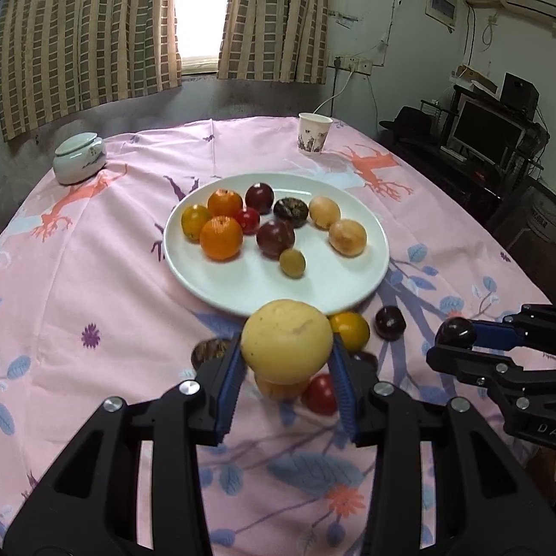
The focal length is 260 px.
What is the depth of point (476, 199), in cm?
82.2
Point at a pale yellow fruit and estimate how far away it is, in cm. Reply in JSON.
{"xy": [286, 340], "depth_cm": 9.7}
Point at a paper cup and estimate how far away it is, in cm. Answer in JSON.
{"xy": [315, 126], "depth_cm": 46.8}
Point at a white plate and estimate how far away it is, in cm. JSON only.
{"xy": [334, 282], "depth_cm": 27.2}
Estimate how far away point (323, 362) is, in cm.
10.2
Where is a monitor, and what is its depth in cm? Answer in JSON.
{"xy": [481, 130], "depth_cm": 100.1}
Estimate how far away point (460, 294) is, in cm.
28.0
